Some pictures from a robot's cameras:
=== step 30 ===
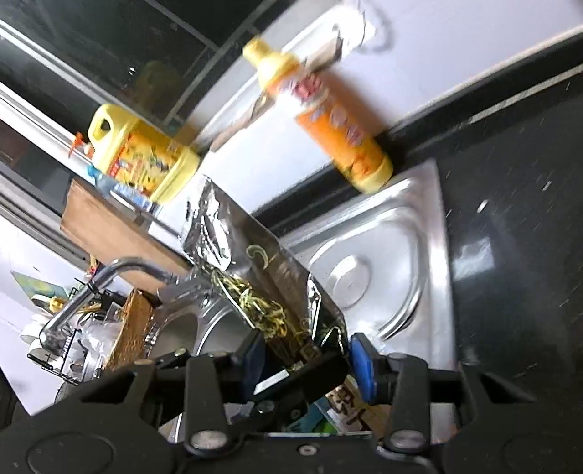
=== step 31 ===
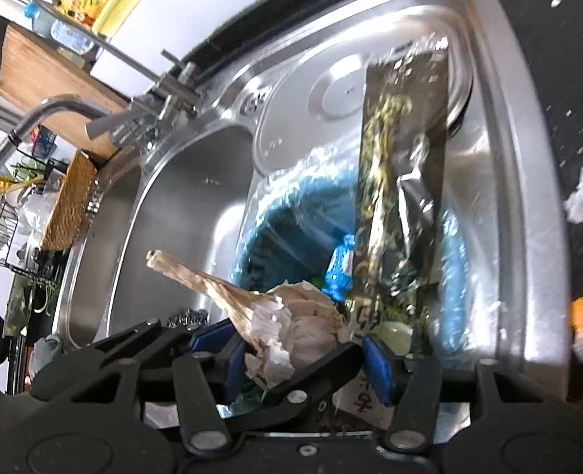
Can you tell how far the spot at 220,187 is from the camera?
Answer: Somewhere near 0.529 meters.
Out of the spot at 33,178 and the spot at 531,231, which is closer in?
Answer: The spot at 531,231 is closer.
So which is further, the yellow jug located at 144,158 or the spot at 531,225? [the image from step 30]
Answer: The yellow jug located at 144,158 is more distant.
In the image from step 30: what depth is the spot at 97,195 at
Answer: Roughly 0.682 meters.
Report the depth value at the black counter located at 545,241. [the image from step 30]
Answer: The camera is 0.217 meters from the black counter located at 545,241.
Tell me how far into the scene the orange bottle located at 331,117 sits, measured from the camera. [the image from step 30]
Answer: About 0.367 meters.
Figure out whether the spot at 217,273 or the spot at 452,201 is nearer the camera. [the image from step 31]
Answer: The spot at 452,201 is closer.
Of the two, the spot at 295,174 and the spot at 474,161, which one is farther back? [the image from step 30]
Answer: The more distant is the spot at 295,174.
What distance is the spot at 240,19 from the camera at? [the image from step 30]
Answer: Estimated at 0.451 meters.
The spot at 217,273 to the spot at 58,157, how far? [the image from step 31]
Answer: Best guess: 0.736 meters.
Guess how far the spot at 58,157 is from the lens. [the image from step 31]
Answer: 0.843 meters or so.
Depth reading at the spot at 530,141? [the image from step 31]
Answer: 0.129 meters or so.
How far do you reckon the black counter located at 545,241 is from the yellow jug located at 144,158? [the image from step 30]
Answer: They're about 0.608 meters apart.
